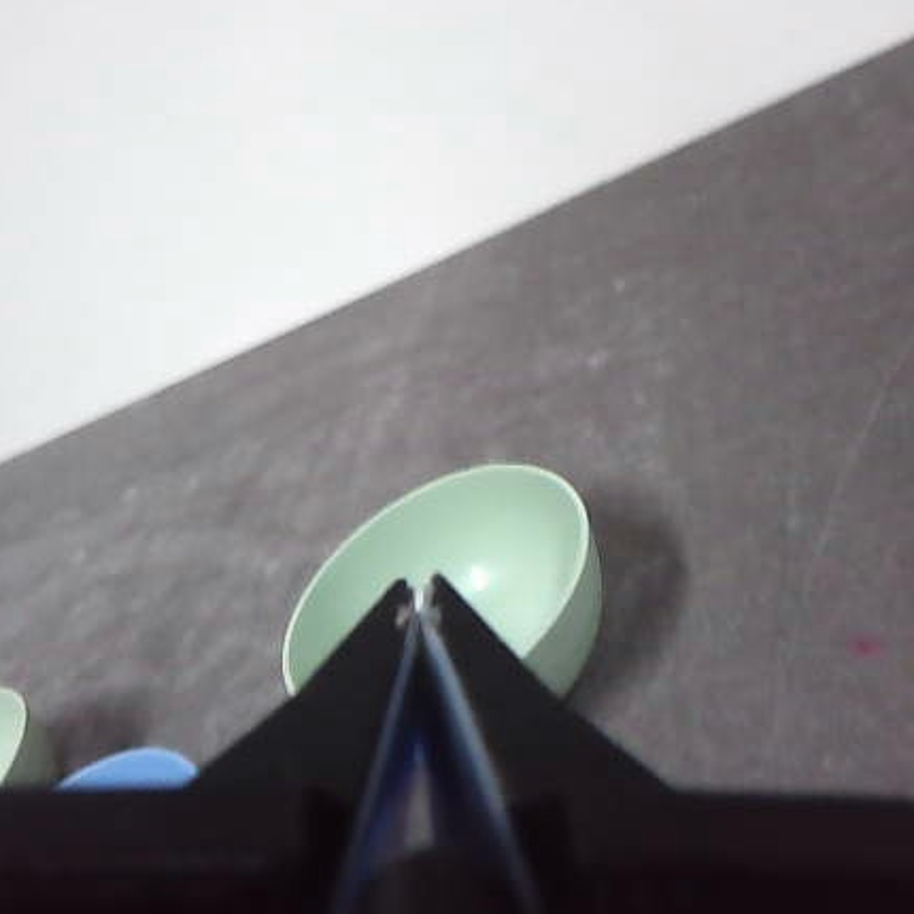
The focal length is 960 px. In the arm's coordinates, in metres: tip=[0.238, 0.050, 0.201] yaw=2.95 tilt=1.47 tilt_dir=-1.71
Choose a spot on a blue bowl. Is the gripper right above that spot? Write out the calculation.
Blue bowl: pixel (145, 766)
Spot straight below the gripper: below the picture
Error right in the picture: about -0.200 m
Error up in the picture: about 0.174 m
Picture right, in the arm's axes = (cos(yaw), sin(yaw)) = (cos(2.95), sin(2.95)) = (-0.982, 0.190)
Picture up, in the arm's axes = (-sin(yaw), cos(yaw)) = (-0.190, -0.982)
Move = error right * picture right + error up * picture up = -0.200 * (-0.982, 0.190) + 0.174 * (-0.190, -0.982) = (0.163, -0.209) m
Goal = tip + move = (0.238, 0.050) + (0.163, -0.209) = (0.401, -0.159) m
Length of the move = sqrt(0.163^2 + (-0.209)^2) = 0.265 m
Lined up (within 0.02 m)? 0.265 >= 0.02, so no
